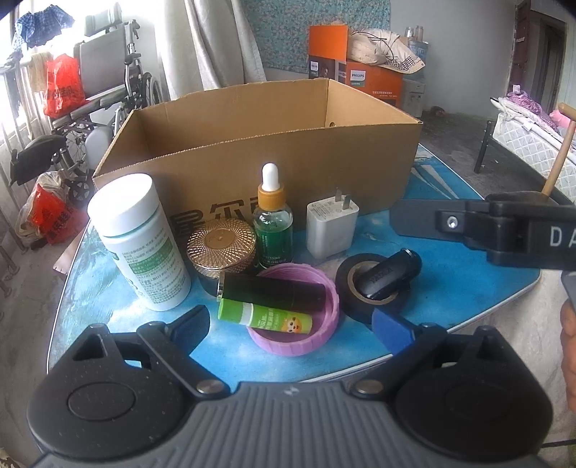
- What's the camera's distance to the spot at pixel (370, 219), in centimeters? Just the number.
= 31.2
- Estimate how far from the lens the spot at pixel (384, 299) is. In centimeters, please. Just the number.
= 21.7
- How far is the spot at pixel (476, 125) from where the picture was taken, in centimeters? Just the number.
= 225.1
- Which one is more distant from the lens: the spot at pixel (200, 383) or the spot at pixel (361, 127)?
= spot at pixel (361, 127)
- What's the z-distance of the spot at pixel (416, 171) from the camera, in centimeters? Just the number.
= 40.5
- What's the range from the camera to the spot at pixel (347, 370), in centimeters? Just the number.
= 18.8
